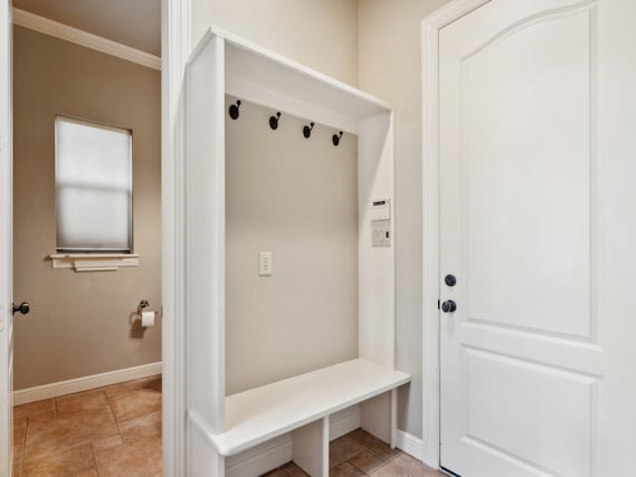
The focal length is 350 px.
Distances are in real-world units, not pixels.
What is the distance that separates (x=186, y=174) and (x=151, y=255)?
1.95 meters

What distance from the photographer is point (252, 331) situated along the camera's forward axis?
5.87 ft

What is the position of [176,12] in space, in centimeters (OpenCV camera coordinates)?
(-63, -101, 153)

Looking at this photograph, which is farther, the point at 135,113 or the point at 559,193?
the point at 135,113

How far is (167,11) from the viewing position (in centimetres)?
154

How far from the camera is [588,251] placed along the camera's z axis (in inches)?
53.3

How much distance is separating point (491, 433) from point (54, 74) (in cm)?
381

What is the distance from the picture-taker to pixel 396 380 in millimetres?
1878

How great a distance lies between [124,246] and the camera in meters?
3.09

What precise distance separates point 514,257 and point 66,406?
3163mm

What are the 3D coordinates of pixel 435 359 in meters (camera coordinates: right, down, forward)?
(0.61, 0.63, 1.82)

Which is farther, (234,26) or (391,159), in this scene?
(391,159)

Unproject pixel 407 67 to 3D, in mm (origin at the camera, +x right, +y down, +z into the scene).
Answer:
(506, -969, 1969)

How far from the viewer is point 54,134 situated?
8.89 feet

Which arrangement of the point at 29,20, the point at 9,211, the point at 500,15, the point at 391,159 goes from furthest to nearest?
the point at 29,20
the point at 391,159
the point at 500,15
the point at 9,211

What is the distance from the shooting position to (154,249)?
321 centimetres

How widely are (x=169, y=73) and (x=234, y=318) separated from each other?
1184 mm

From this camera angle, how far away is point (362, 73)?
88.5 inches

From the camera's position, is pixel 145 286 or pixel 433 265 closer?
pixel 433 265

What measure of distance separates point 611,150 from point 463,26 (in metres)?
0.91

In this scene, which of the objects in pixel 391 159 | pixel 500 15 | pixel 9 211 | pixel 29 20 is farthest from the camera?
pixel 29 20

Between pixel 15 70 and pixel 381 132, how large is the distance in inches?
108

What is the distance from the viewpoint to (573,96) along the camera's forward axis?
1390 millimetres
